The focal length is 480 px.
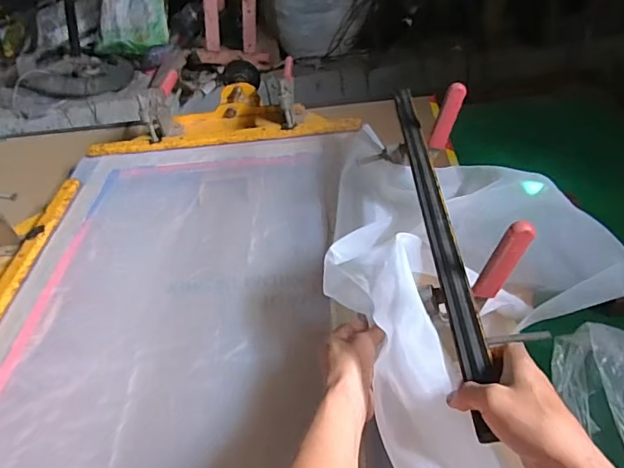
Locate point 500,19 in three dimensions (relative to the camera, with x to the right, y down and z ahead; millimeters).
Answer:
(737, -838, 1793)

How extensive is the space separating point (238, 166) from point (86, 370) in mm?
477

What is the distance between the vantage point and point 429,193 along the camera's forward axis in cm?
61.3

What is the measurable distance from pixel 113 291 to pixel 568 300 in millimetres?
684

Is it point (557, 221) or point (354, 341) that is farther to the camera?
point (557, 221)

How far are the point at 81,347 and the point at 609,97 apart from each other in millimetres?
1228

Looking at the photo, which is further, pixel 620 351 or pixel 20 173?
pixel 20 173

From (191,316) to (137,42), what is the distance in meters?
1.763

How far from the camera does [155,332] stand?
2.392 feet

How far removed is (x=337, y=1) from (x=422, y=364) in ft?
5.422

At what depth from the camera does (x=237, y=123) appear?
44.52 inches

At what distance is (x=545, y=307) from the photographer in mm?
620

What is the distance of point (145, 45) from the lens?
6.799ft

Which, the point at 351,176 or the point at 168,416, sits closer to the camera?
the point at 168,416

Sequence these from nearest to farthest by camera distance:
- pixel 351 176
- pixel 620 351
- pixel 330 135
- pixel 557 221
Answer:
1. pixel 620 351
2. pixel 557 221
3. pixel 351 176
4. pixel 330 135

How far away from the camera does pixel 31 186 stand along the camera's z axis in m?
1.194

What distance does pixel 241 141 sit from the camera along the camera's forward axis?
1031 mm

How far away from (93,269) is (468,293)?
0.638 metres

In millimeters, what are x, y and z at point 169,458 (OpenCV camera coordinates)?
(-165, 260, 582)

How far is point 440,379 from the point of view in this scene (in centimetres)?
45.4

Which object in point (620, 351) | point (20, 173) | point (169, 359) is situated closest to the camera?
point (620, 351)

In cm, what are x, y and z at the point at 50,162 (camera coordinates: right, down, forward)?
(-64.6, -18.0, 122.2)

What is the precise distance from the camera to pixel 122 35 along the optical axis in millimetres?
2100
